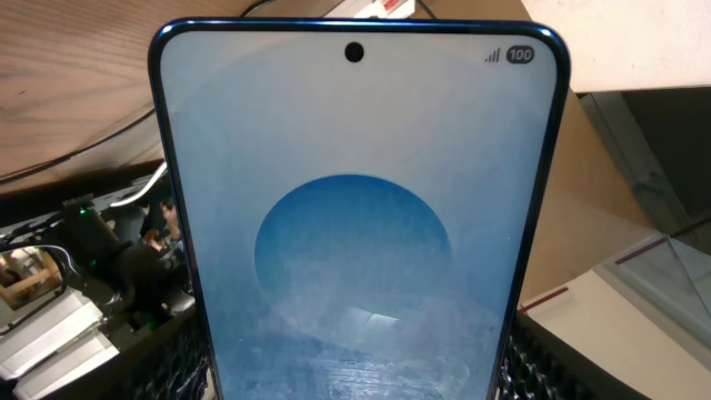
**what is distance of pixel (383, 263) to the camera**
Pixel (383, 263) sits about 3.4 in away.

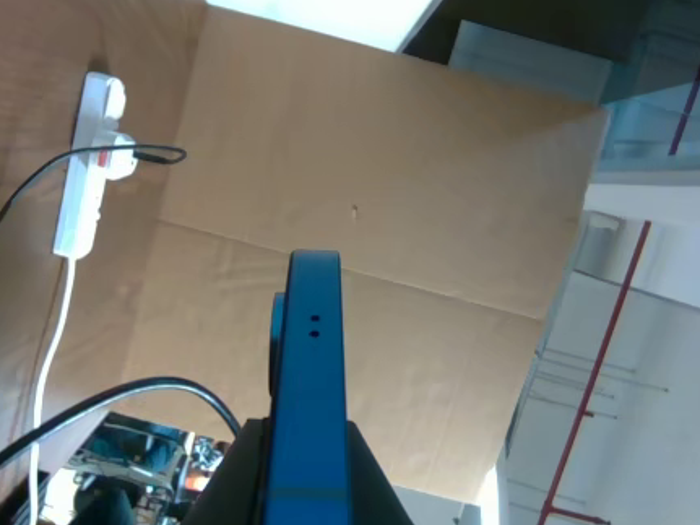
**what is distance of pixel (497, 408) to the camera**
Pixel (497, 408) sits about 42.2 in away.

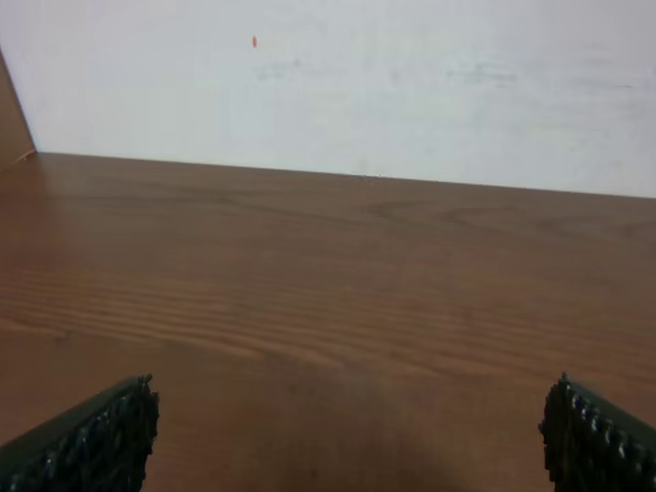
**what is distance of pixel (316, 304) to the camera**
Pixel (316, 304) sits about 14.9 in away.

